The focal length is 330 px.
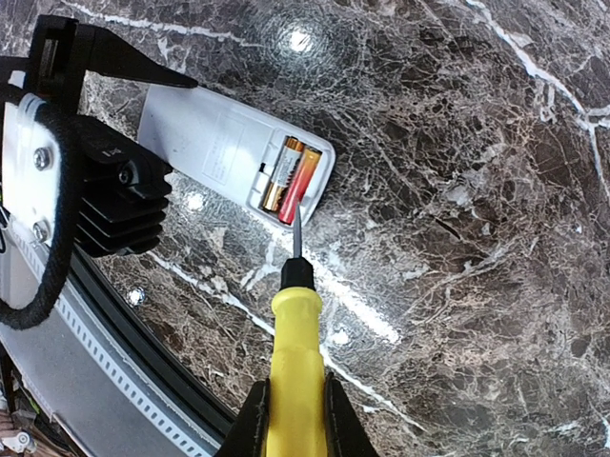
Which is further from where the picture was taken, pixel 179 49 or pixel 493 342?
pixel 179 49

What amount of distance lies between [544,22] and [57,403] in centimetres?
75.8

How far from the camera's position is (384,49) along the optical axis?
0.153m

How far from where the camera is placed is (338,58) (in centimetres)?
16.3

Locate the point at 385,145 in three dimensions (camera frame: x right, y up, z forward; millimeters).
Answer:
(48, 45, 166)

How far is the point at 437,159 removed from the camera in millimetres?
158

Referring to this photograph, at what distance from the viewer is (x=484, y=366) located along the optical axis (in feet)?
0.559

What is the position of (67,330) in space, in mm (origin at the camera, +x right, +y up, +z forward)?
(-282, -125, 321)

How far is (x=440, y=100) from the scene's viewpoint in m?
0.150

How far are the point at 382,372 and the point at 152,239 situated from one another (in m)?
0.168

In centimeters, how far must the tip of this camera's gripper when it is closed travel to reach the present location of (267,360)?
13.8

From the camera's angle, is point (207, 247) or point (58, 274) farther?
point (207, 247)

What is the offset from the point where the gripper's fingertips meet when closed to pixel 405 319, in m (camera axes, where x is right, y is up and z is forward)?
(0.065, -0.002, 0.089)

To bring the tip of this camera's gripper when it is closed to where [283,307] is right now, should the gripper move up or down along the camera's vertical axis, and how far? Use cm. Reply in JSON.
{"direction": "up", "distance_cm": 2.4}

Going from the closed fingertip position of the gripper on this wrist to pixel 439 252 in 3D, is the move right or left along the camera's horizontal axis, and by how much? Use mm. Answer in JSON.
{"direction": "right", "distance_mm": 79}

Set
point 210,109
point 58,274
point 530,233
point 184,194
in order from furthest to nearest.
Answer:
point 184,194 > point 210,109 > point 530,233 > point 58,274

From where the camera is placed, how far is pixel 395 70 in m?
0.155

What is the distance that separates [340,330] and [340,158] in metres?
0.106

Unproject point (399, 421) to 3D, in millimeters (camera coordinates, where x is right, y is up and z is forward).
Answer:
(74, -138, 199)

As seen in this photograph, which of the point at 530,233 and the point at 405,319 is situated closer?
the point at 530,233

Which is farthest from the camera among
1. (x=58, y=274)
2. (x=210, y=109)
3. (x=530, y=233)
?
(x=210, y=109)

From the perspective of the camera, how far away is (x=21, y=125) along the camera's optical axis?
7.4cm

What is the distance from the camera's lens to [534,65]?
127 millimetres

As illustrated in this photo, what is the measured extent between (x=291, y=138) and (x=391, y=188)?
6.0 centimetres

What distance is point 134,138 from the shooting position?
0.223 m

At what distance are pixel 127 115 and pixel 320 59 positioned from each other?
0.155 metres

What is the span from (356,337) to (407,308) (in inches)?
1.48
